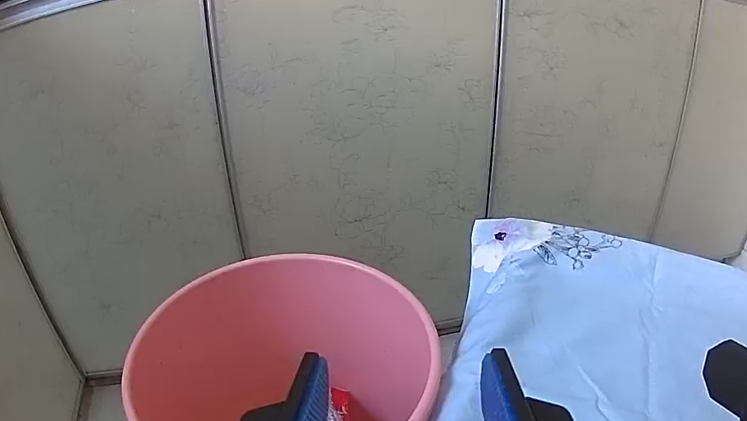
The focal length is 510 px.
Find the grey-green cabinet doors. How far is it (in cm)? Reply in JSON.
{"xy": [347, 92], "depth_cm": 66.5}
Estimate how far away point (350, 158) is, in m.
0.720
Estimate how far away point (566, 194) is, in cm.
86.1
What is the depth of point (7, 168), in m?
0.562
